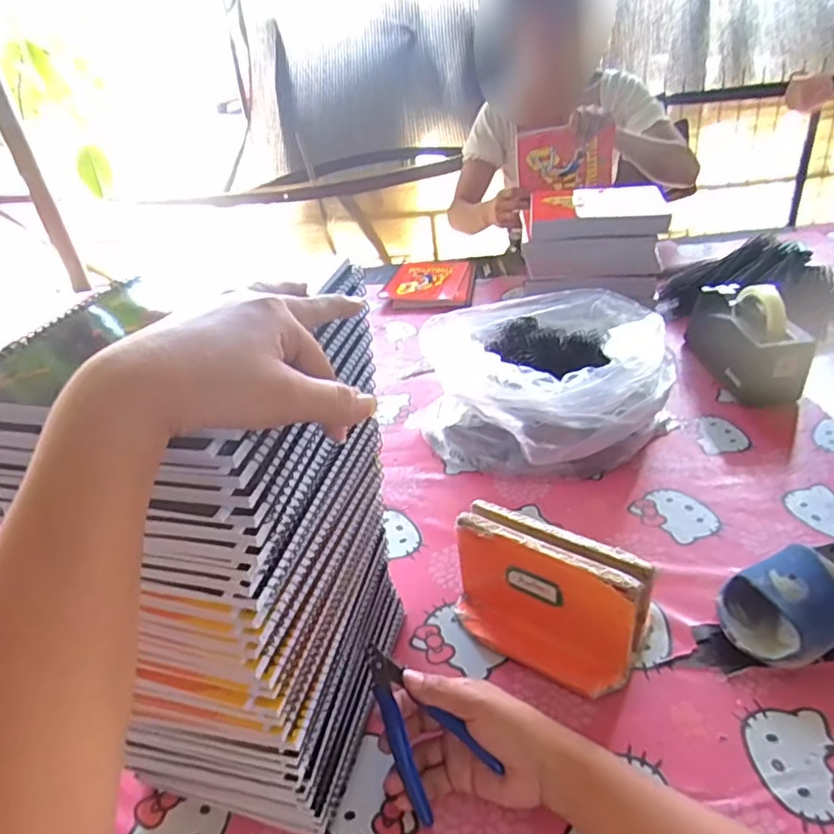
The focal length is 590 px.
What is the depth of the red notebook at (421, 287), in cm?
122.6
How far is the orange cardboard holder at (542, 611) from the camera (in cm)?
49.7
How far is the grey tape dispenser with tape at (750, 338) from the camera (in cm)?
82.1
